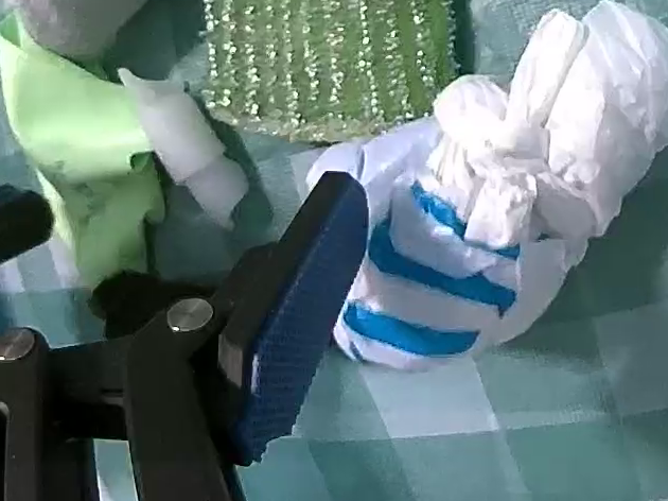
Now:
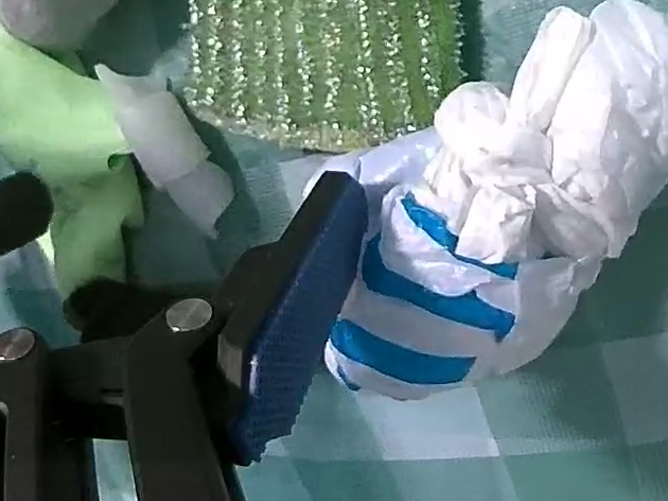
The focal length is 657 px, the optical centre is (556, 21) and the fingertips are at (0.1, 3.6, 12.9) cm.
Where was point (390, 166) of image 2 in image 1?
[393, 154]
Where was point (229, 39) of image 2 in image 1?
[242, 43]
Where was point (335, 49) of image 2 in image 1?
[339, 47]
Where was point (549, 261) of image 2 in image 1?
[545, 242]
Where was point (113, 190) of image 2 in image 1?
[136, 187]
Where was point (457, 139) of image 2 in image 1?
[458, 130]
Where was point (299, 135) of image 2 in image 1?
[308, 129]
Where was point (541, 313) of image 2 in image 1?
[537, 289]
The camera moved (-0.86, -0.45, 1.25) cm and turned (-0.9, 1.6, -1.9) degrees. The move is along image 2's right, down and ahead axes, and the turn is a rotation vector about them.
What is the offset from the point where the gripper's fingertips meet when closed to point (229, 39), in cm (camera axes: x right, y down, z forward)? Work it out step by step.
Match in image 1: (242, 43)
Lens distortion: too large to triangulate
Depth ≈ 15.0 cm
Right of the camera ≈ -8.2 cm
Down from the camera ≈ 0.5 cm
From the fingertips = (right, down, depth) − fingertips = (-8.2, 0.5, 15.0) − (0.1, 3.6, 12.9) = (-8.3, -3.1, 2.1) cm
Between the fingers? no
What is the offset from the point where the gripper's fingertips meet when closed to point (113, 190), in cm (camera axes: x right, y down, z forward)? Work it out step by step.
Match in image 1: (136, 187)
Lens distortion: too large to triangulate
Depth ≈ 15.5 cm
Right of the camera ≈ -12.9 cm
Down from the camera ≈ 4.9 cm
From the fingertips = (right, down, depth) − fingertips = (-12.9, 4.9, 15.5) − (0.1, 3.6, 12.9) = (-13.0, 1.3, 2.6) cm
Between the fingers? no
